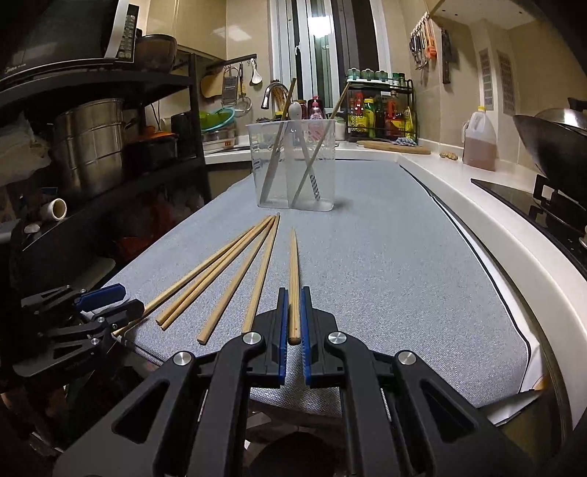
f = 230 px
Which has the lower depth value, the spot at pixel 123,181 or the spot at pixel 292,70? the spot at pixel 123,181
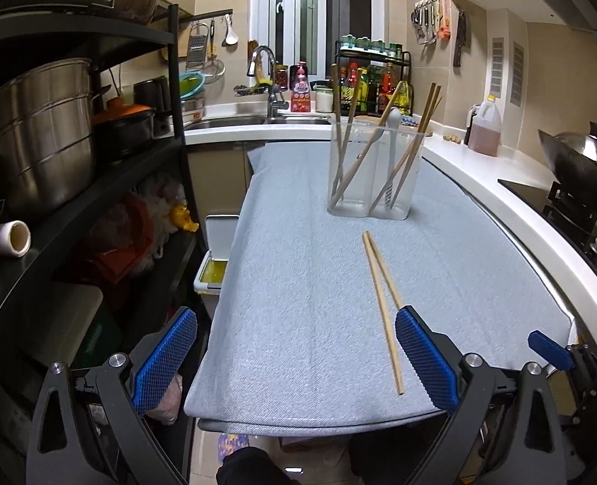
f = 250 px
Which has the lower depth value, the spot at pixel 170,163 or the spot at pixel 105,350? the spot at pixel 105,350
